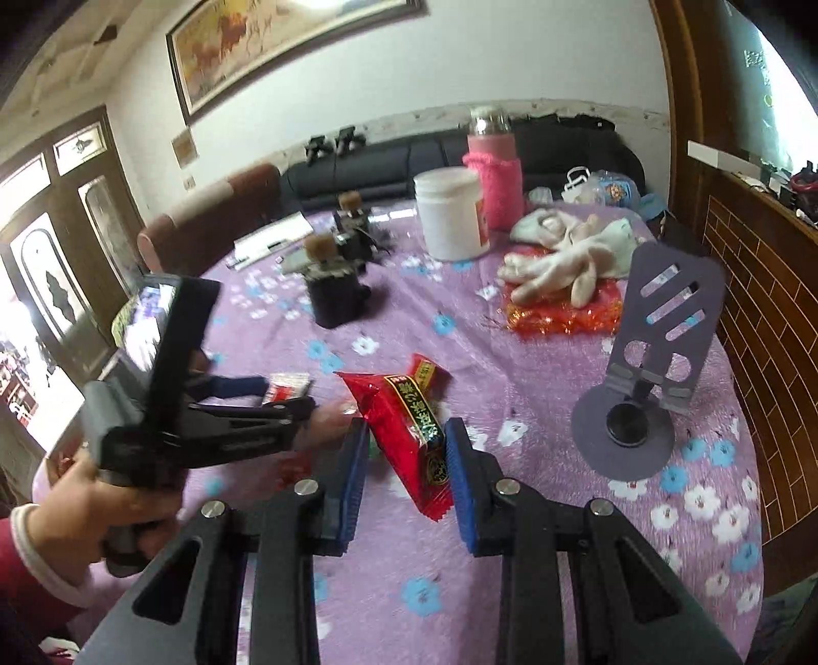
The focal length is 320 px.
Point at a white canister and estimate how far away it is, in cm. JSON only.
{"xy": [450, 195], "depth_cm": 32.8}
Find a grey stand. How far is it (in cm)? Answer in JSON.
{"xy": [620, 425], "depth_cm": 17.1}
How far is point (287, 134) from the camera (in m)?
1.519
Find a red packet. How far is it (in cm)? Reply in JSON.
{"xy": [396, 409], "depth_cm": 10.9}
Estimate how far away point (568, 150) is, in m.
1.018
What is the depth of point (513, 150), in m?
0.358
